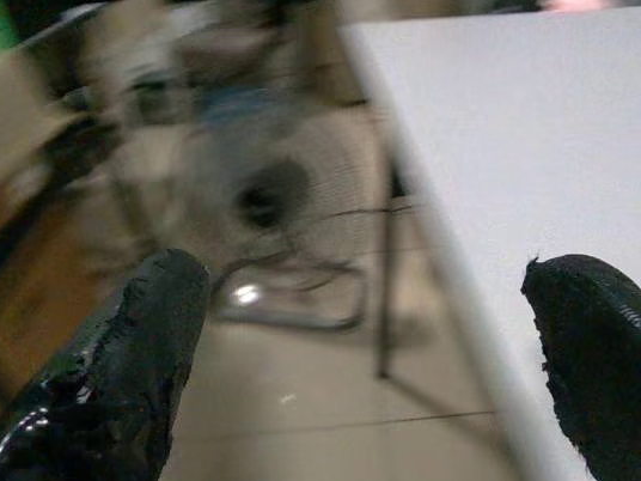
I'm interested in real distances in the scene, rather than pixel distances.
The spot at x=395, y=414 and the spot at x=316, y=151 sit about 50.6 cm from each other.
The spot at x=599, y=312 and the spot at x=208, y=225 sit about 102.7 cm from each other.
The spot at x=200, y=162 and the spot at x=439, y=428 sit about 68.9 cm from each other.
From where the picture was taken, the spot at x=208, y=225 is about 106.1 cm away.
